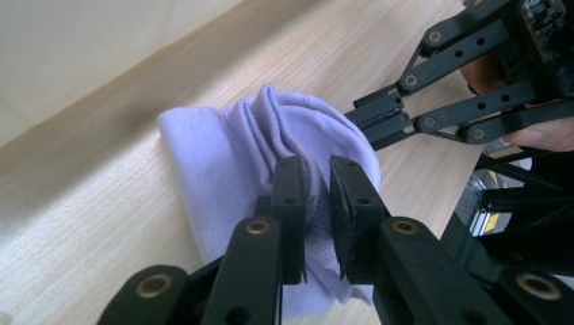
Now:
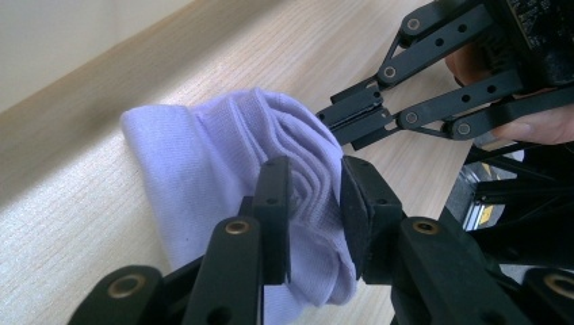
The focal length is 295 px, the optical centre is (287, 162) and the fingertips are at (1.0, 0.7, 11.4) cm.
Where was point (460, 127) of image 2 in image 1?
[475, 133]
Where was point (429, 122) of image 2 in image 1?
[446, 126]
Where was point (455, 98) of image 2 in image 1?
[471, 105]
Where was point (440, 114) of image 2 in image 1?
[457, 119]
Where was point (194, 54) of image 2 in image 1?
[228, 58]
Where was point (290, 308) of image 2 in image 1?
[312, 304]
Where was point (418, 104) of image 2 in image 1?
[436, 110]
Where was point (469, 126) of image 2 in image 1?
[483, 131]
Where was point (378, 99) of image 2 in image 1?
[399, 105]
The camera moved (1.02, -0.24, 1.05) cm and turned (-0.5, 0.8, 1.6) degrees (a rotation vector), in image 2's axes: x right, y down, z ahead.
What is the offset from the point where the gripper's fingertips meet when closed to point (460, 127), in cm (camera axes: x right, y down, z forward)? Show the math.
Same point in image 1: (475, 133)
Lens distortion: small
With the camera's turn undone = (475, 133) rotated by (0.5, -0.8, -1.6) degrees = (469, 126)
Shift in x = 469 - 460 = 9 px, too small to triangulate
Estimated depth: about 12.4 cm
Right of the camera = (x - centre x) * depth / focal length = (460 - 287) * 12.4 / 295 = 7.3 cm
Down from the camera = (y - centre y) * depth / focal length = (127 - 162) * 12.4 / 295 = -1.5 cm
From the fingertips = (right, down, depth) - fingertips = (7.3, -1.5, 12.4) - (1.0, 0.7, 11.4) = (6.3, -2.2, 1.0) cm
Would closing now pinch that exact spot? no
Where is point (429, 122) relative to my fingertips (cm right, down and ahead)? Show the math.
Same point in image 1: (446, 126)
Lens distortion: small
With the camera's turn undone = (446, 126) rotated by (0.5, -0.8, -1.6) degrees = (440, 119)
Shift in x = 440 - 429 = 11 px
Pixels from centre = 440 - 287 = 153 px
Depth = (focal length * move right - pixels from centre * move ahead) / shift = (295 * 1.02 - 153 * 1.05) / 11 = (300.9 - 160.65) / 11 = 140.25 / 11 = 12.8 cm
Right of the camera = (x - centre x) * depth / focal length = (429 - 287) * 12.8 / 295 = 6.2 cm
Down from the camera = (y - centre y) * depth / focal length = (122 - 162) * 12.8 / 295 = -1.7 cm
From the fingertips = (right, down, depth) - fingertips = (6.2, -1.7, 12.8) - (1.0, 0.7, 11.4) = (5.2, -2.4, 1.4) cm
Would closing now pinch that exact spot? no
